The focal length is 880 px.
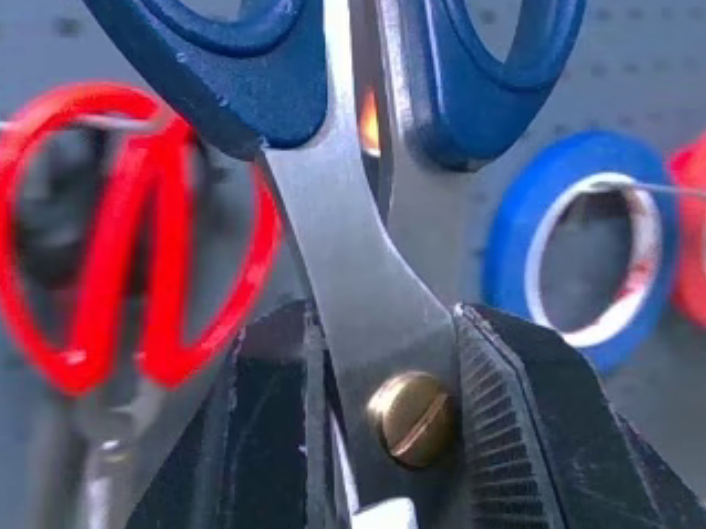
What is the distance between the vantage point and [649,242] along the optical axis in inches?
15.42

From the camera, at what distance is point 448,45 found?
10.4 cm

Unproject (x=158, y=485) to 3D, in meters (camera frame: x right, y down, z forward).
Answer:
(-0.016, 0.018, 0.071)

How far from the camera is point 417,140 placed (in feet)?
0.342

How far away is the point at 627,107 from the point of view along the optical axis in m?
0.390

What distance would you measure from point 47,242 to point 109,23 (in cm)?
16.8

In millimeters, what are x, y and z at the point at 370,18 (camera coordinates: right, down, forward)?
(2, -29, 104)

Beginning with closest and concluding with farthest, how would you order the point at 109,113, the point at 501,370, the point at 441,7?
the point at 501,370, the point at 441,7, the point at 109,113

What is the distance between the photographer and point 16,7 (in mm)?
226

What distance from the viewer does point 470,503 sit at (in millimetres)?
99

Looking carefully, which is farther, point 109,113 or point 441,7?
point 109,113

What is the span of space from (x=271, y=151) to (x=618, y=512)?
49 millimetres

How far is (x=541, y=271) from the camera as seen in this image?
37.7 centimetres

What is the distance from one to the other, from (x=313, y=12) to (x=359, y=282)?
0.099 feet

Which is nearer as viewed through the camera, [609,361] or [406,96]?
[406,96]

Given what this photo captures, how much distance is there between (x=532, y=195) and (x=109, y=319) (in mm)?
182

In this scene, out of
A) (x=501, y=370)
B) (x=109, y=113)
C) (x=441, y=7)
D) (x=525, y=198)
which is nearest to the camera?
(x=501, y=370)

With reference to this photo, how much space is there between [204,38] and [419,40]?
0.030 m

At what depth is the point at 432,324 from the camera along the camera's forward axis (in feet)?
0.329

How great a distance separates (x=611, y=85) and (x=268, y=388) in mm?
335

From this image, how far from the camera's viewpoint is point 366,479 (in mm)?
94

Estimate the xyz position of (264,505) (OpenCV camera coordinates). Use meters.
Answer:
(-0.007, 0.018, 0.066)

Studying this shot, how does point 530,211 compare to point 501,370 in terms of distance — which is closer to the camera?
point 501,370
